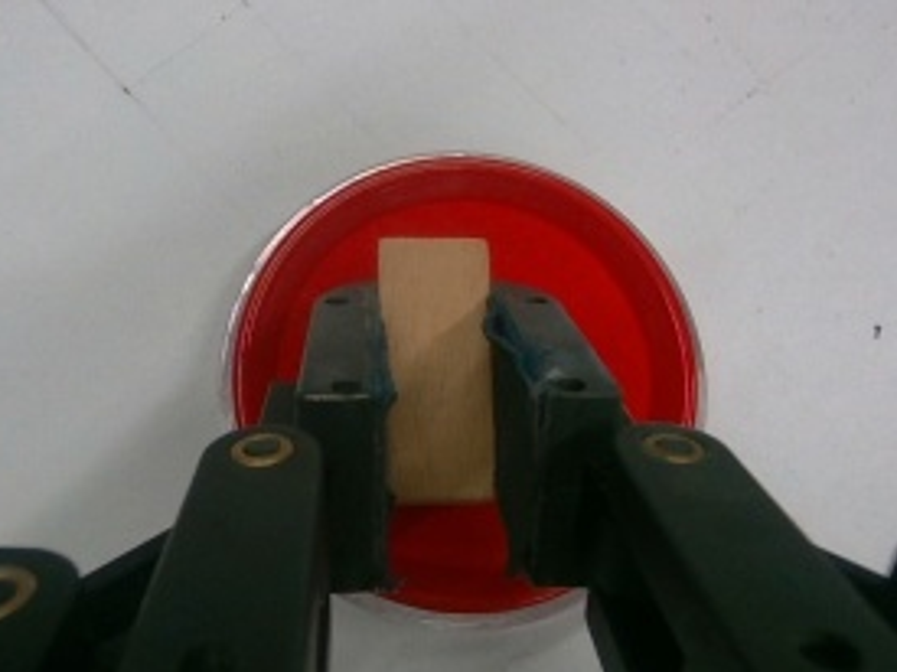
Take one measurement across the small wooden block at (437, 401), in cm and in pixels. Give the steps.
Real size ≈ 3.8 cm
Edges: (432, 238), (441, 502)
Size in the image = sqrt((441 - 432)^2 + (502 - 238)^2) = 264 px
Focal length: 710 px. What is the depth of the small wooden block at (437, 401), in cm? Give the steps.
Distance = focal length * real size / size in the image = 710 * 3.8 / 264 = 10.2 cm
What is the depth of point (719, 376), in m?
0.13
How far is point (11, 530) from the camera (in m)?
0.12
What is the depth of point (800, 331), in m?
0.13
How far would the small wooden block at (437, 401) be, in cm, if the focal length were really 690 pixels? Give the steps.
Distance = focal length * real size / size in the image = 690 * 3.8 / 264 = 9.9 cm
